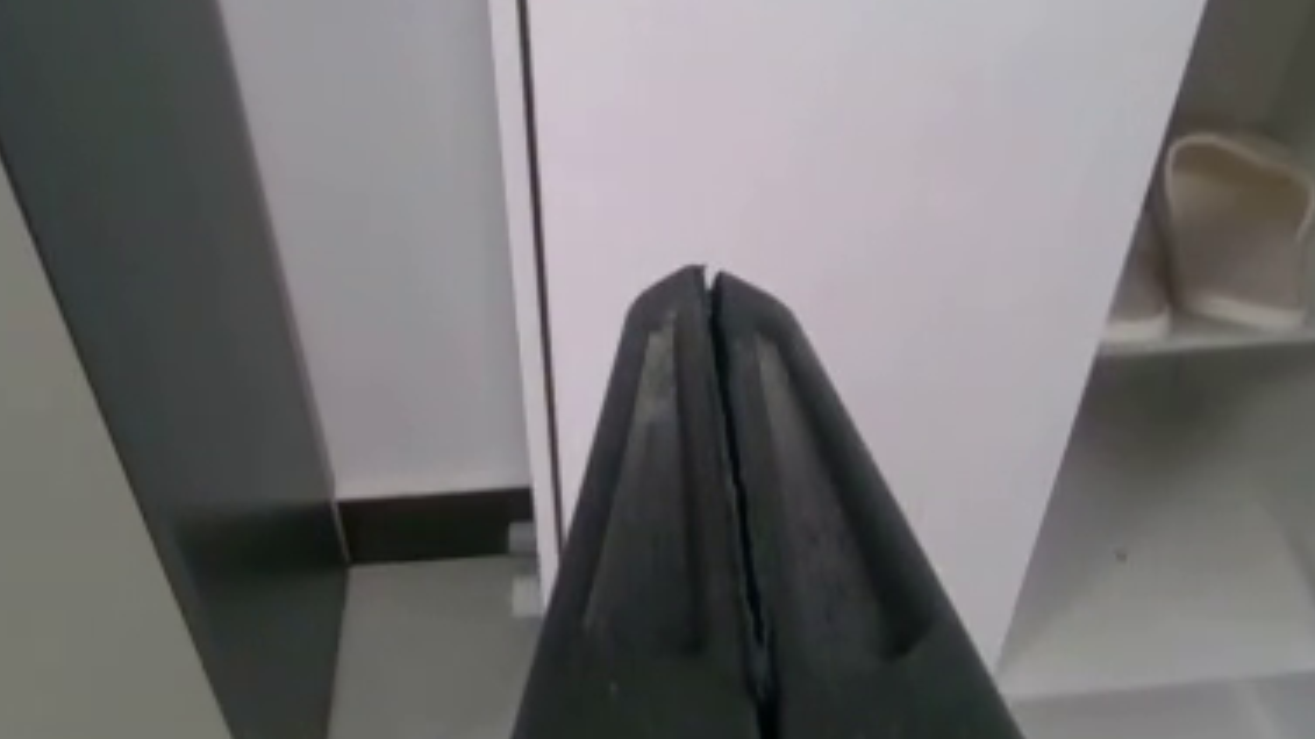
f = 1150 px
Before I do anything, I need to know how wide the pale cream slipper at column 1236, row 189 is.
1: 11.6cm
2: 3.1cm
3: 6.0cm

3: 6.0cm

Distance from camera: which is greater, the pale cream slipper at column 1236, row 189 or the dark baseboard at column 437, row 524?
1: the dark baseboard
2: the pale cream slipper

1: the dark baseboard

